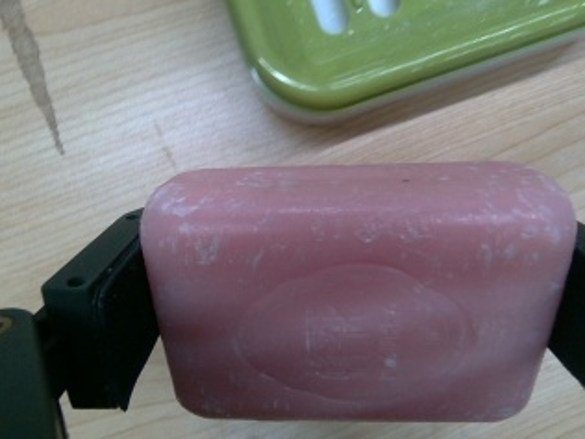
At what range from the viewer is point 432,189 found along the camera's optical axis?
0.227 ft

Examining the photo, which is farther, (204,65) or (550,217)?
(204,65)

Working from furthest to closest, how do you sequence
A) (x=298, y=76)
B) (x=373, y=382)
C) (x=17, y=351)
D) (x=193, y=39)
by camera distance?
(x=193, y=39), (x=298, y=76), (x=373, y=382), (x=17, y=351)

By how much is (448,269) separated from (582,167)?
0.11 m

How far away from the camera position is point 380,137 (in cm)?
14.2

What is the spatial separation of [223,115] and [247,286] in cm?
8.5

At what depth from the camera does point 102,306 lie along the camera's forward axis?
2.63 inches

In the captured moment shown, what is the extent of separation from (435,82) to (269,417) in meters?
0.10

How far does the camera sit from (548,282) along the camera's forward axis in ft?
0.23

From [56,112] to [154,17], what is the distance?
4.8cm

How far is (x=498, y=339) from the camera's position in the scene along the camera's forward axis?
7.5 centimetres

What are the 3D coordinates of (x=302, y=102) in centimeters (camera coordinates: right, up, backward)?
(0.3, 3.3, -11.3)

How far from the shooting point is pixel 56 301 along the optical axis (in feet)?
0.21

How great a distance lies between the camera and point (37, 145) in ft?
0.47

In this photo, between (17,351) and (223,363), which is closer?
(17,351)

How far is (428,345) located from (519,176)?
3.5 centimetres

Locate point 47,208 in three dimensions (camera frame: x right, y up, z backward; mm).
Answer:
(-88, 4, -144)

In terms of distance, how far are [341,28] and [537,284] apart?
3.90 inches

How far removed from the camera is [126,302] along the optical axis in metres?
0.07

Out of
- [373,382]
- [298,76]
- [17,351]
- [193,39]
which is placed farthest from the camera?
[193,39]

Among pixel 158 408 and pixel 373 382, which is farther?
pixel 158 408

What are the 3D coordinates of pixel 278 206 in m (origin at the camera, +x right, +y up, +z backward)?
(-0.002, 0.002, -0.068)

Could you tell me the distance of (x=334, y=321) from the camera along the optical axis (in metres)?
0.07
